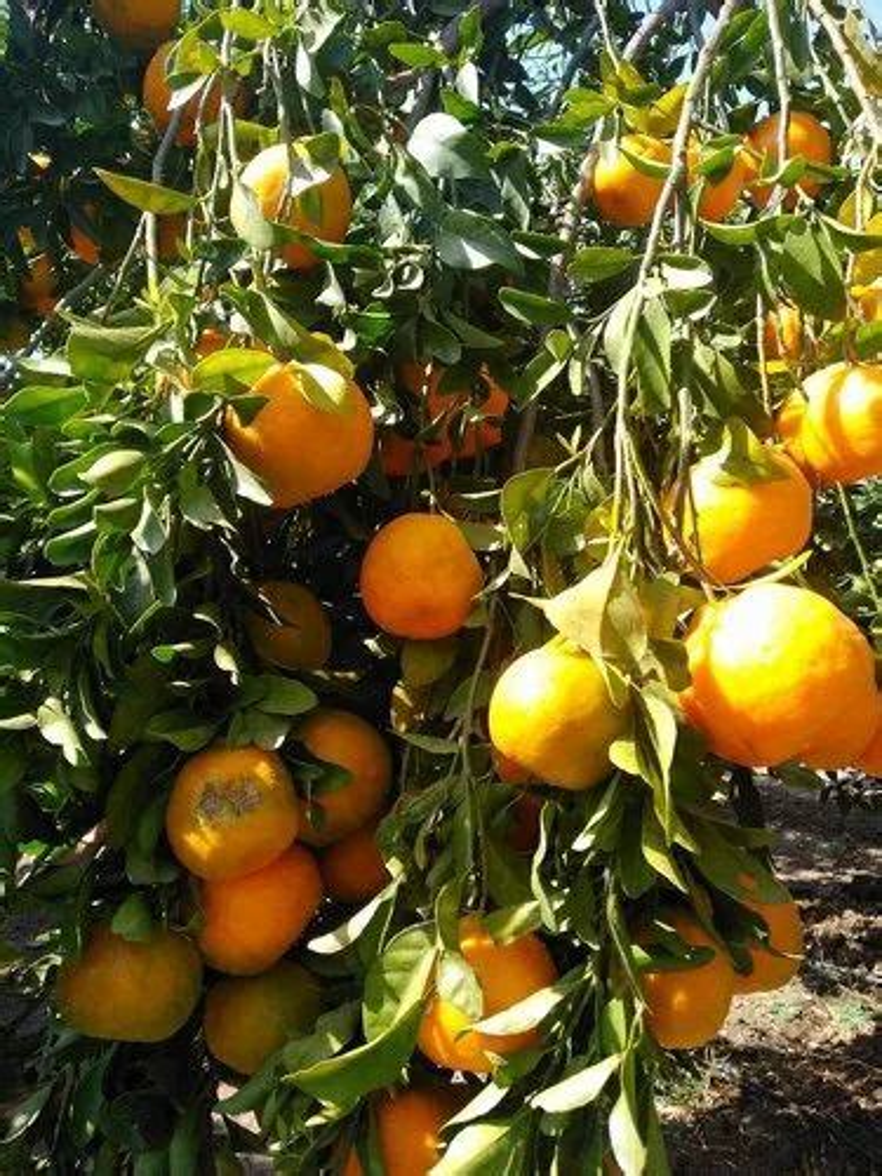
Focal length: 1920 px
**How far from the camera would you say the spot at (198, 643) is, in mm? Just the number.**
953

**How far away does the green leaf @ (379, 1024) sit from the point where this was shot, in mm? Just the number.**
872

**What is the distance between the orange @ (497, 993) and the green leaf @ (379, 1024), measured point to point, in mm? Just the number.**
57

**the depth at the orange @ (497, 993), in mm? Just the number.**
887

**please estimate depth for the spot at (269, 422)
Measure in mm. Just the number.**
904

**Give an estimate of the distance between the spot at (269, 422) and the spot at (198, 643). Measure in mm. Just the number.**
123

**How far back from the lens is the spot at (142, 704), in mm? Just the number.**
949

